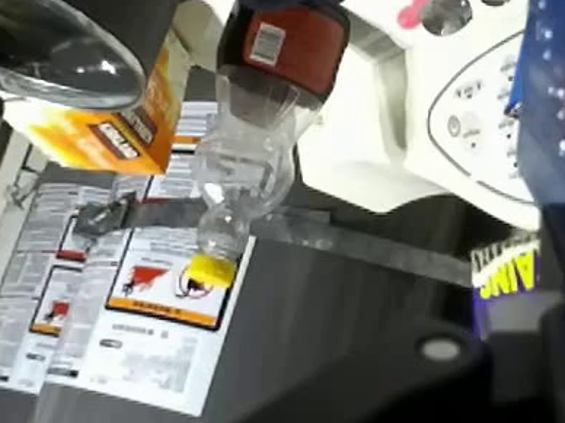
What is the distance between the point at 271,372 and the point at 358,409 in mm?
1146

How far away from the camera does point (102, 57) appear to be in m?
0.61

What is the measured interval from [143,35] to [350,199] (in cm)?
54.0

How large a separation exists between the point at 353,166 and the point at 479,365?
36.09 inches

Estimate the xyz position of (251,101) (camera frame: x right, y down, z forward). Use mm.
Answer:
(-24, -91, 874)

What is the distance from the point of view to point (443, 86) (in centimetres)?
84.8

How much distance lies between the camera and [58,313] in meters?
1.64

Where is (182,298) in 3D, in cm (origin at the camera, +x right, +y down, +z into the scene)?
(-10.9, 9.7, 123.4)

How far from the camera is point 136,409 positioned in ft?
3.97

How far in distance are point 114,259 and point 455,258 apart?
1.330 ft

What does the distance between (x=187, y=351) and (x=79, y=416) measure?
0.15m

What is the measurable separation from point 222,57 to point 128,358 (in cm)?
48.3

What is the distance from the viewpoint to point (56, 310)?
5.386ft

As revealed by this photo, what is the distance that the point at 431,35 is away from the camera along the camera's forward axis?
84.8 centimetres

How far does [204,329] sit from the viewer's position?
122.0 cm

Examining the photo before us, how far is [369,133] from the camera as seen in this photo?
3.177ft

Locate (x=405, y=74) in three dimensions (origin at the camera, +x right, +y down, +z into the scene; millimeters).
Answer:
(107, -119, 914)

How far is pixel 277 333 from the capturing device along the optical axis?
125.3cm
